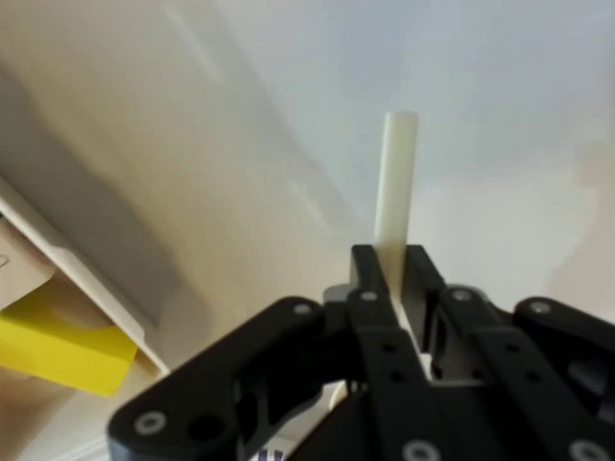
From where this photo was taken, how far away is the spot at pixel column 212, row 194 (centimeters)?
21.3

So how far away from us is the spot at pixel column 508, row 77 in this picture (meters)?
0.190

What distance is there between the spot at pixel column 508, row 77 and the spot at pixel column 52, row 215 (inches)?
8.2

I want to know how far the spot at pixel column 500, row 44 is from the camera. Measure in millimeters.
184

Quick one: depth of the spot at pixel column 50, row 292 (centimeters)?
22.3

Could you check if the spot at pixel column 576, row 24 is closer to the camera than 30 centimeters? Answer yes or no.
yes

